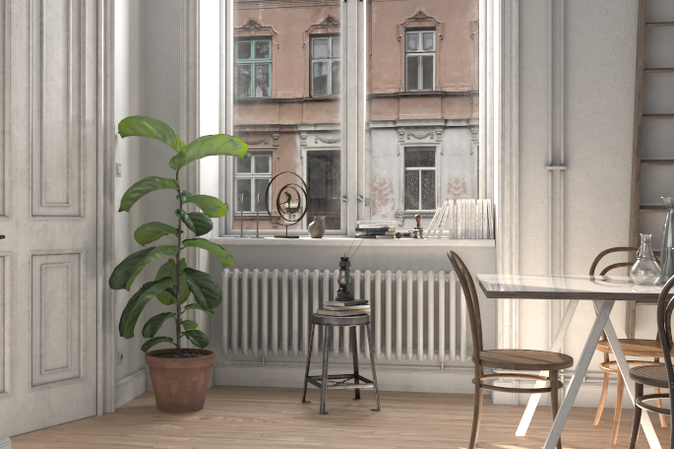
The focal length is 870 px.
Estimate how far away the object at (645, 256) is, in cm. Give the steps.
Edge pixels: (645, 233), (645, 285)
True size ~ 22.2 cm
Size in the image = 285 - 233 = 52 px
Distance = focal length * true size / size in the image = 870 * 22.2 / 52 = 371.4 cm
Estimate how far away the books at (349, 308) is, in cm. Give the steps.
Edge pixels: (322, 307), (370, 309)
True size ~ 27.3 cm
Size in the image = sqrt((370 - 322)**2 + (309 - 307)**2) = 48 px
Distance = focal length * true size / size in the image = 870 * 27.3 / 48 = 494.8 cm
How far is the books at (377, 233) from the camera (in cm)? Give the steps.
Edge pixels: (354, 233), (394, 235)
True size ~ 24.9 cm
Size in the image = sqrt((394 - 354)**2 + (235 - 233)**2) = 40 px
Distance = focal length * true size / size in the image = 870 * 24.9 / 40 = 541.6 cm
